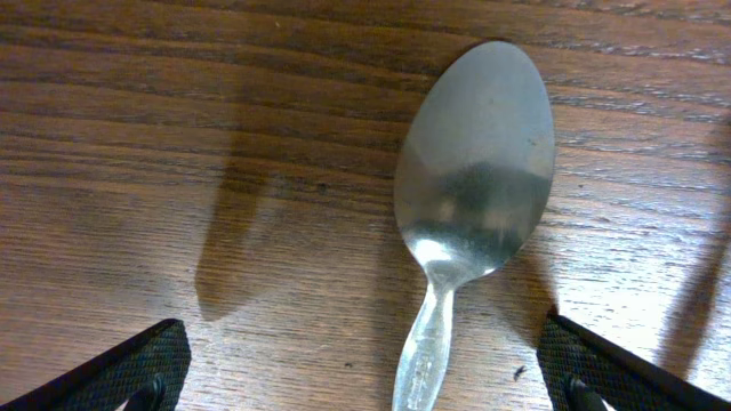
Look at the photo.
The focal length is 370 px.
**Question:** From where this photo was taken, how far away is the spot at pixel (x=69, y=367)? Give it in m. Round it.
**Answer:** 0.12 m

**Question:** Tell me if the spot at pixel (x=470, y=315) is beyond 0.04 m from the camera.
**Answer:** Yes

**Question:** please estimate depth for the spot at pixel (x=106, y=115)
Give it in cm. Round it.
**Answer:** 8 cm

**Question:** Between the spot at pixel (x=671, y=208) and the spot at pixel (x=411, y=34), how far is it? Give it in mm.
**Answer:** 69 mm

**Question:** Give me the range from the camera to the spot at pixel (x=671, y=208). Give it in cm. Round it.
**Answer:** 8 cm

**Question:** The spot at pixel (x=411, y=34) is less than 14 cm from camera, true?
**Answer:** Yes

